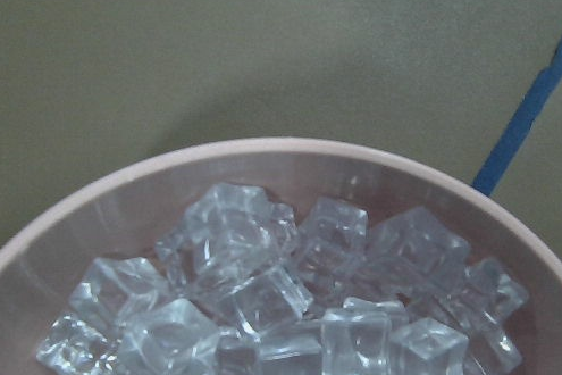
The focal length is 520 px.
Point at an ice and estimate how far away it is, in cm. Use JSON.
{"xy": [428, 350], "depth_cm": 17.4}
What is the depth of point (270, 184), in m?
0.165
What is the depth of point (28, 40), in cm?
21.4
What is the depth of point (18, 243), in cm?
12.9
